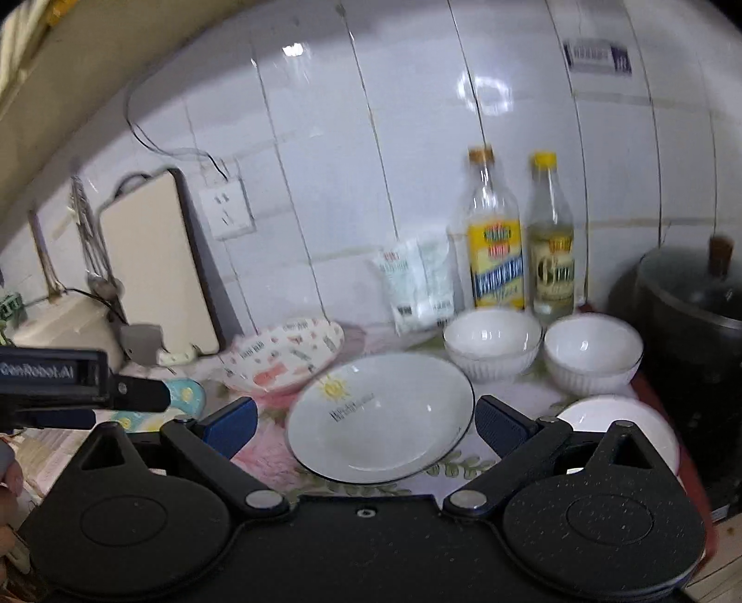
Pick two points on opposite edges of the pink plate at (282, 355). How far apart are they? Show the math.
Actual span: about 19.5 cm
Edge pixels: (223, 374), (344, 338)
Span in the image = sqrt((344 - 223)^2 + (374 - 338)^2) = 126 px
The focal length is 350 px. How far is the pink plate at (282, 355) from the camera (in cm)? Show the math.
Depth = focal length * actual span / span in the image = 350 * 19.5 / 126 = 54.2 cm
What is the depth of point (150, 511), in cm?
4.6
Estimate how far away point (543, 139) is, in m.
0.394
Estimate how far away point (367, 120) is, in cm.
43.0
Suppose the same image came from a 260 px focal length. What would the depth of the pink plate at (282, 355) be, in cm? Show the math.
Depth = focal length * actual span / span in the image = 260 * 19.5 / 126 = 40.2 cm
